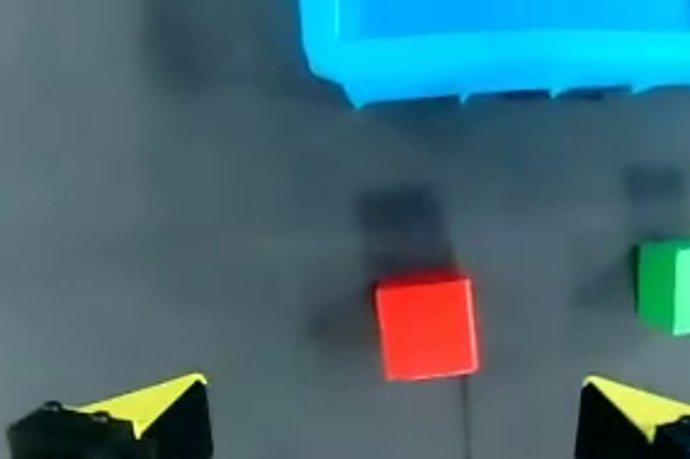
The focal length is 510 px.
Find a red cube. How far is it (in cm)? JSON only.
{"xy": [426, 324], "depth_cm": 15.2}
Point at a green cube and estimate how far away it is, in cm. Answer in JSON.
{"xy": [686, 282], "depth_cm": 15.0}
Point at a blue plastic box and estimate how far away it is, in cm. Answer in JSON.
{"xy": [586, 59], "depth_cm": 11.3}
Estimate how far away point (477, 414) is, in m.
0.18
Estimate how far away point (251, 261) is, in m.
0.18
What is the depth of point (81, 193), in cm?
18.3
